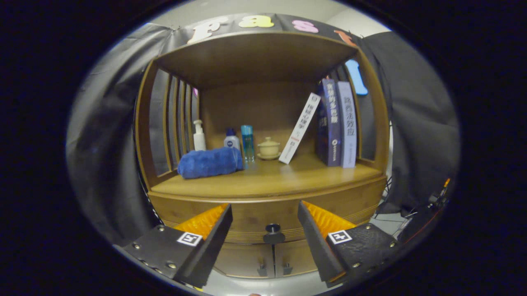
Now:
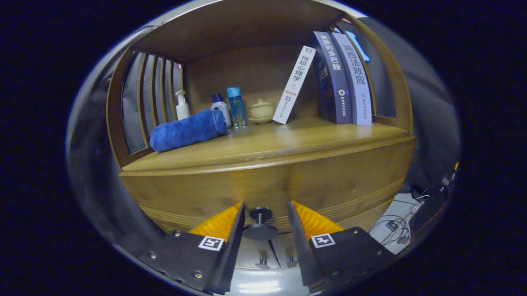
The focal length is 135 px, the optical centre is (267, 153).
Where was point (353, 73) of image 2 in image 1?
[346, 126]
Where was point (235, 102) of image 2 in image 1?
[247, 139]
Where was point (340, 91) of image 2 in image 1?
[333, 141]
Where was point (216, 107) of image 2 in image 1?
[229, 141]
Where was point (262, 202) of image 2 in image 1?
[274, 221]
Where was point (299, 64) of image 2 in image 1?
[305, 113]
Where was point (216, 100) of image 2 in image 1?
[229, 134]
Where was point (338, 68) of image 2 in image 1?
[335, 120]
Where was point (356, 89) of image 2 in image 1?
[346, 140]
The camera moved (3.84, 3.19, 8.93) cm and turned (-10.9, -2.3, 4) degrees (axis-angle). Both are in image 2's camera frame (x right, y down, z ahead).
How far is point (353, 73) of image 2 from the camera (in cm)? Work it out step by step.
Same point in image 1: (346, 126)
Lens distortion: too large to triangulate
Depth by eye: about 16.8 cm
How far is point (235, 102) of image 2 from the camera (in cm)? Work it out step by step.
Same point in image 1: (247, 139)
Lens distortion: too large to triangulate
Depth by eye: about 36.5 cm
